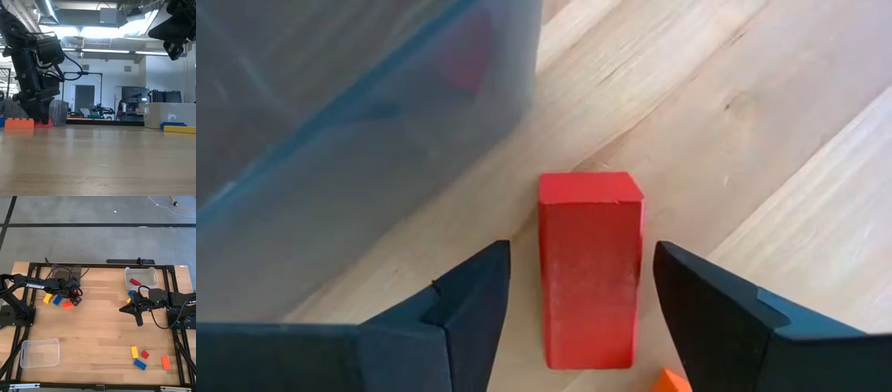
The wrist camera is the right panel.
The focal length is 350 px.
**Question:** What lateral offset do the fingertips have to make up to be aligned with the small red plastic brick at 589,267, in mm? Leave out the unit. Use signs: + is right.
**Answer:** +3

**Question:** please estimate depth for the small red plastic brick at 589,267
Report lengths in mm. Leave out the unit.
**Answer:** 105

